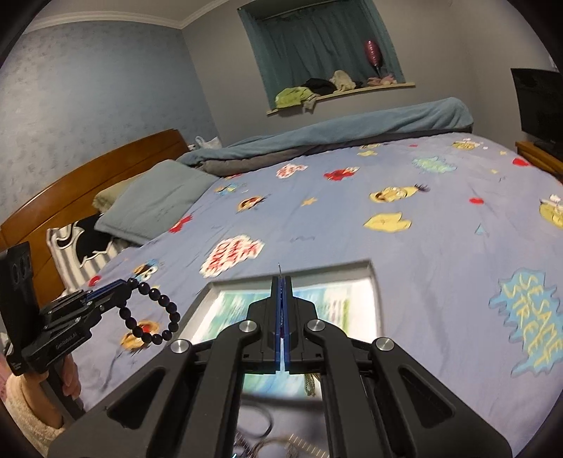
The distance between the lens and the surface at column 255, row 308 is 9.6 cm.
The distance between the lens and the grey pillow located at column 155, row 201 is 93.8 cm.
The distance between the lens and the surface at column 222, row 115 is 224.5 cm.
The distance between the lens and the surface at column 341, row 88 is 186.6 cm.
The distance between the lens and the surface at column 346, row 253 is 37.4 cm.
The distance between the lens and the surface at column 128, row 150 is 120.6 cm.
